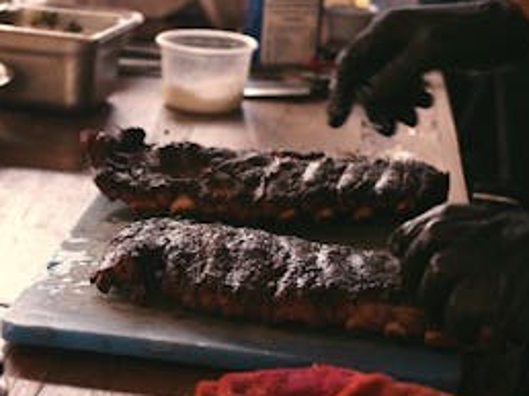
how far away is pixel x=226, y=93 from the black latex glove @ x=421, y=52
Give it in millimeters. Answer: 298 mm
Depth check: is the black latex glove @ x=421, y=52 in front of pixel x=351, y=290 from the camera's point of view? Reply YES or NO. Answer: NO.
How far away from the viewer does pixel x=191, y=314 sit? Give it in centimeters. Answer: The camera is 138.7 cm from pixel x=191, y=314.
